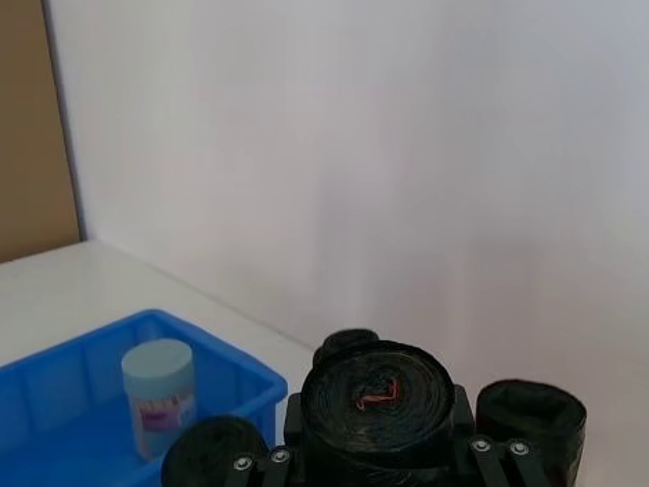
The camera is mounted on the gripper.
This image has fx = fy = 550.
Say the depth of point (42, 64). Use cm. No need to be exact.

Roughly 73 centimetres.

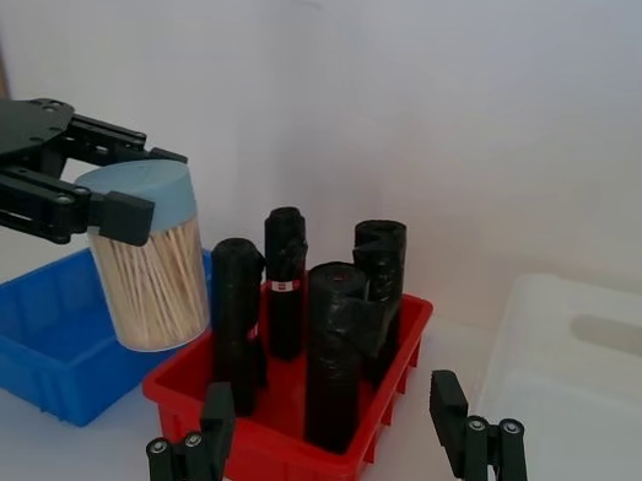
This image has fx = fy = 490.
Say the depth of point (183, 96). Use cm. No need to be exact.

Roughly 67 centimetres.

